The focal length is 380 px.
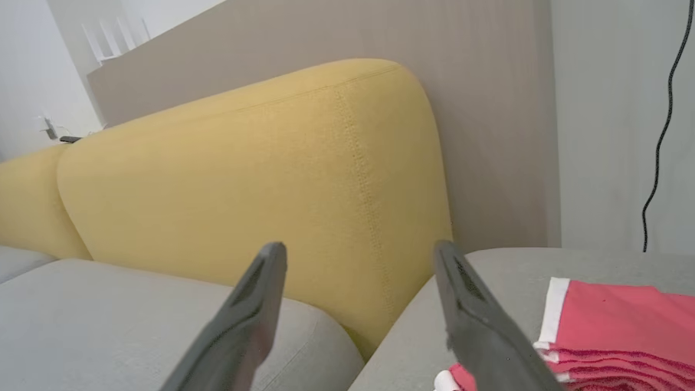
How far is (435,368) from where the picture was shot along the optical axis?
1.157ft

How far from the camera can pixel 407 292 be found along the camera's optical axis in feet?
2.01

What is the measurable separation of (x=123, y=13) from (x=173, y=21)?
291mm

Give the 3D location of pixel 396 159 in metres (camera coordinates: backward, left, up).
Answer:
(-0.584, -0.077, 0.056)

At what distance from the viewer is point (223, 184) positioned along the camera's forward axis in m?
0.68

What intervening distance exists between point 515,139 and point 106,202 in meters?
1.00

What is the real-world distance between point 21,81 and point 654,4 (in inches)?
90.23

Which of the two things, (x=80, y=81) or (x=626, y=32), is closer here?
(x=626, y=32)

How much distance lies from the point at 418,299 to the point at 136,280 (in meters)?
0.64

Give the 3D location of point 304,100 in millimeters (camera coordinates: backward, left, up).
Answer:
(-558, 61, 137)

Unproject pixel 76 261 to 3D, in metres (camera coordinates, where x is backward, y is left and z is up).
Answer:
(-1.092, 0.797, -0.195)

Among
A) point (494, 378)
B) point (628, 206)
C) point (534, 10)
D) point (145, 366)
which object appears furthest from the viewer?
point (628, 206)

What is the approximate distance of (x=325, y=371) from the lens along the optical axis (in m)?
0.51

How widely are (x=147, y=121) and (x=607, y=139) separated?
1.04m

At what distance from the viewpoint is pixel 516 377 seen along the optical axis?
63 millimetres

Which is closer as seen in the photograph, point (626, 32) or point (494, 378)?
point (494, 378)

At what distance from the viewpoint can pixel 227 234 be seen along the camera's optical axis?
730 millimetres

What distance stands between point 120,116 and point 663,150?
1625 millimetres

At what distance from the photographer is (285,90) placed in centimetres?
59.1

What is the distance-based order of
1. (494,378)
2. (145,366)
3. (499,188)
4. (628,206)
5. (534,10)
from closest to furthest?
(494,378)
(145,366)
(534,10)
(499,188)
(628,206)

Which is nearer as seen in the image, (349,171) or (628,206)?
(349,171)

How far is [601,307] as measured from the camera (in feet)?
1.06

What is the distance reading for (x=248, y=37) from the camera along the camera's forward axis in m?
0.92
